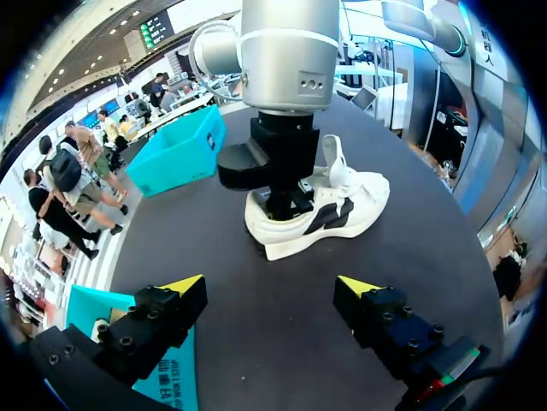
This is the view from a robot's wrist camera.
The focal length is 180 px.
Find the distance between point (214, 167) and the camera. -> 553 millimetres
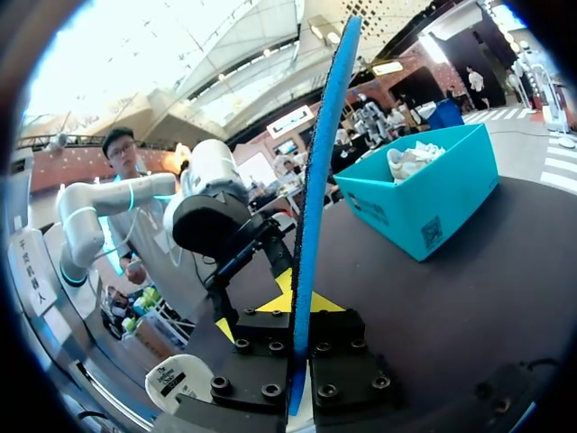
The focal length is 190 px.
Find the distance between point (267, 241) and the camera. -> 205 millimetres
